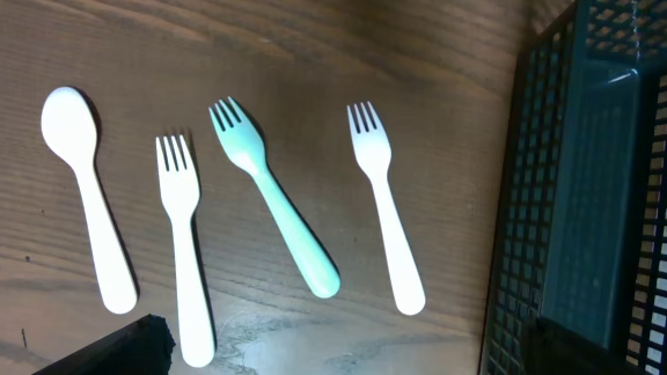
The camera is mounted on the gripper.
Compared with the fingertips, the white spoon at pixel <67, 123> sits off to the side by 187mm to the left.
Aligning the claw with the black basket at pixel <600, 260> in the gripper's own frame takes 200mm to the right and 94mm down.
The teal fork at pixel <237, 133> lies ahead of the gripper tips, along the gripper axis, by 182mm.
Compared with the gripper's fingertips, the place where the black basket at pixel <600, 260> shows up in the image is higher.
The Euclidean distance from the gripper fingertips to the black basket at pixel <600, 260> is 279mm.
